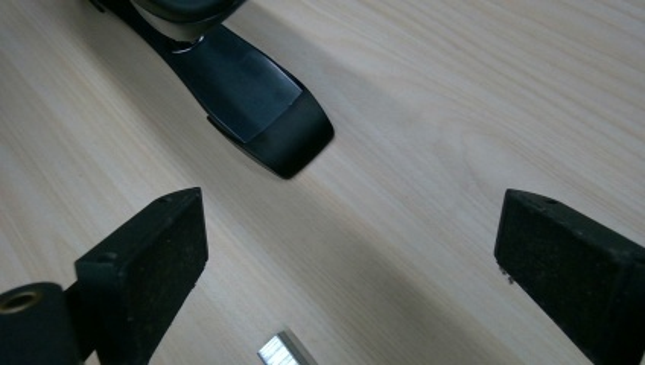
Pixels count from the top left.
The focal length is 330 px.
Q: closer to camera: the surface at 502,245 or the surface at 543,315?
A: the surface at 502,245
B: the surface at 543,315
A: A: the surface at 502,245
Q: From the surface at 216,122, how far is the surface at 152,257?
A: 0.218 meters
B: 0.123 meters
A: B: 0.123 meters
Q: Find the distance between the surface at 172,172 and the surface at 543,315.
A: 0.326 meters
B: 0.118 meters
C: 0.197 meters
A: C: 0.197 meters
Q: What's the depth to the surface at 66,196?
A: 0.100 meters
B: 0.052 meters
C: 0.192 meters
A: C: 0.192 meters
